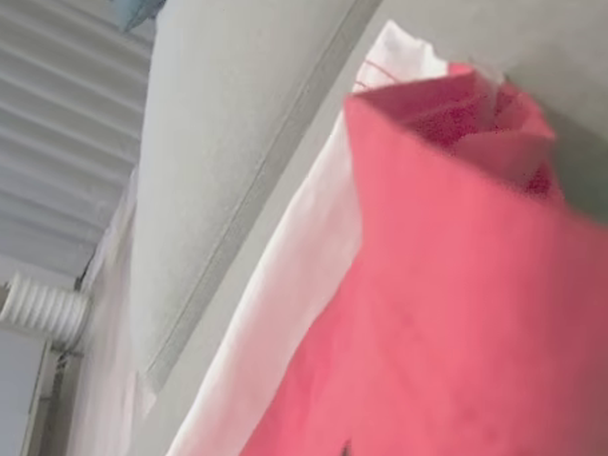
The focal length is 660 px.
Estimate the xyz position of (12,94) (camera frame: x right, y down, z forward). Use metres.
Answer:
(-1.466, -0.675, 3.797)

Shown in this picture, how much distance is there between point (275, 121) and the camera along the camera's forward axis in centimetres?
53.3

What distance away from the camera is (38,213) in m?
4.14

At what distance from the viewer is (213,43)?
2.264ft

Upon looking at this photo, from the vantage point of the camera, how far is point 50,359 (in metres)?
3.21

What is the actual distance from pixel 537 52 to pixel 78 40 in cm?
383.1

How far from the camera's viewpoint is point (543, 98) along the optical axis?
0.15 meters

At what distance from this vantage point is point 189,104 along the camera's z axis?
698mm

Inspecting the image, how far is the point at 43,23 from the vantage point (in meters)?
3.64

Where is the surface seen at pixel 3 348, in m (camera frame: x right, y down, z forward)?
(-1.284, 0.532, 3.120)

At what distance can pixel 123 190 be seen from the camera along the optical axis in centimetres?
408.9

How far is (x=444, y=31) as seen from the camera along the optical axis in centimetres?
21.3

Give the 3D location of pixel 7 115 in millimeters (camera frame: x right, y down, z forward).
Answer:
(-1512, -571, 3840)
